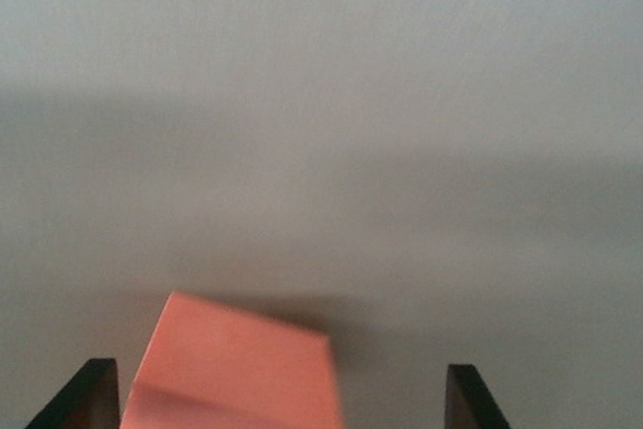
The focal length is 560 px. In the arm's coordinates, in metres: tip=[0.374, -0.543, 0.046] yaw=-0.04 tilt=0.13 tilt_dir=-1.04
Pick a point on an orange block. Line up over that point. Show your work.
Orange block: at (232, 426)
Spot straight below the gripper: (282, 359)
Gap right in the picture ≈ -0.015 m
Gap up in the picture ≈ -0.007 m
Picture right, in the arm's axes = (cos(yaw), sin(yaw)) = (cos(-0.04), sin(-0.04)) = (0.999, -0.040)
Picture up, in the arm's axes = (-sin(yaw), cos(yaw)) = (0.040, 0.999)
Move = gap right × picture right + gap up × picture up = -0.015 × (0.999, -0.040) + (-0.007) × (0.040, 0.999) = (-0.015, -0.006) m
Target = tip + move = (0.374, -0.543) + (-0.015, -0.006) = (0.359, -0.549) m
Length of the move = √((-0.015)² + (-0.006)²) = 0.016 m
Lined up before the move (within 0.02 m)? 0.016 < 0.02, so yes
